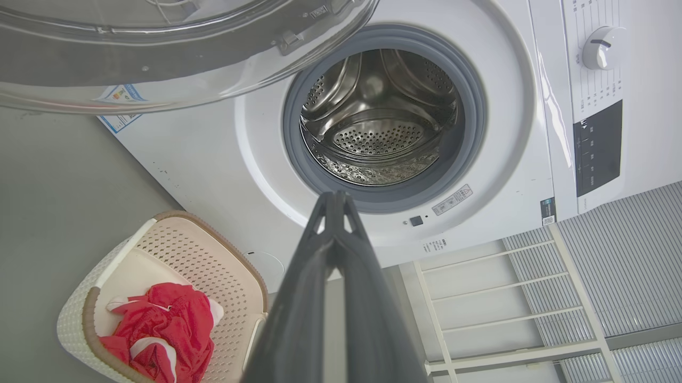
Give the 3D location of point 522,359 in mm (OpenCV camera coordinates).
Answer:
(1054, 1016, 1463)

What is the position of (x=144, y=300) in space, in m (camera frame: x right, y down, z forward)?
(-0.340, 0.205, 0.450)

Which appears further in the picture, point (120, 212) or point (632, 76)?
point (120, 212)

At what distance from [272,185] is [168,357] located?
32.1 cm

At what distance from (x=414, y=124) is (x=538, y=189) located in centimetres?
43.1

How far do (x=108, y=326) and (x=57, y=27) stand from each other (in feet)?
1.41

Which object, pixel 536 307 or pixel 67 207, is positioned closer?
pixel 67 207

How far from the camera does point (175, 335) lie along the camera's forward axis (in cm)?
40.3

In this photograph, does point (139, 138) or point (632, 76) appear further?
point (139, 138)

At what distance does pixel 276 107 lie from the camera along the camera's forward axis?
1.493 feet

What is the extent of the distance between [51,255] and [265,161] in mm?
363

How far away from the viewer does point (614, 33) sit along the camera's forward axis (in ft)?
1.08

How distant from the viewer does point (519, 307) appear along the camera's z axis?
155.2 cm

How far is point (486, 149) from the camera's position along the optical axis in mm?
453

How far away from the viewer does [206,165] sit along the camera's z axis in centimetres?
51.6

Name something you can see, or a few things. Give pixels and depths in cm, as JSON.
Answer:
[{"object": "white rack", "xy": [479, 297], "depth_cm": 168.0}]

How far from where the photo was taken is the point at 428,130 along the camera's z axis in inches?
32.66

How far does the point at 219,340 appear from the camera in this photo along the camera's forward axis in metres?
0.52
